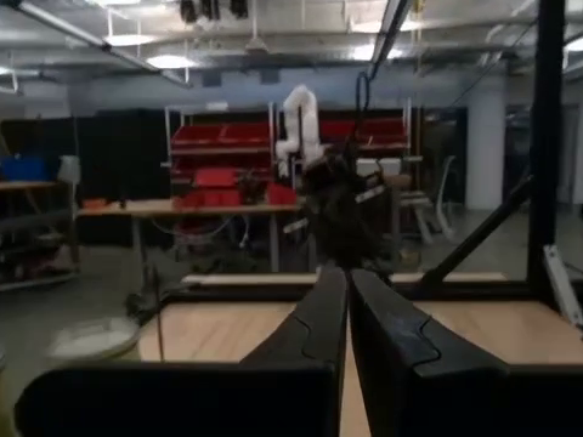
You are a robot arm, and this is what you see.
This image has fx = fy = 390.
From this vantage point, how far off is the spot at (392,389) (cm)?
7.0
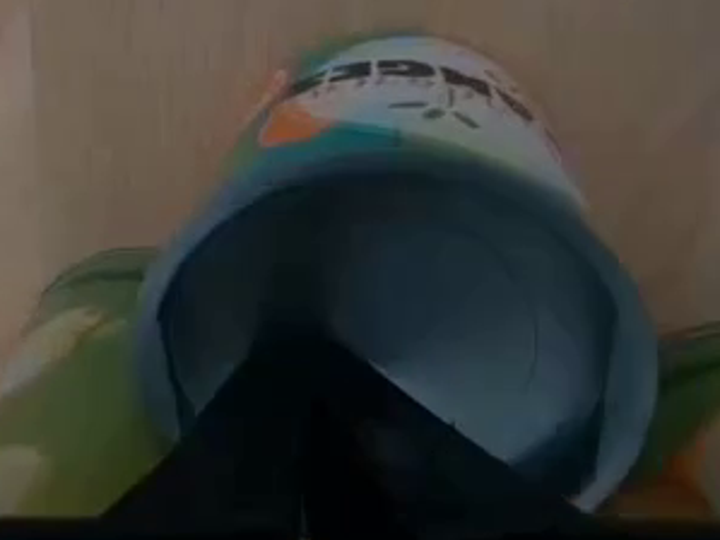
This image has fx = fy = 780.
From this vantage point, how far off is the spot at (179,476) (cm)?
6.5
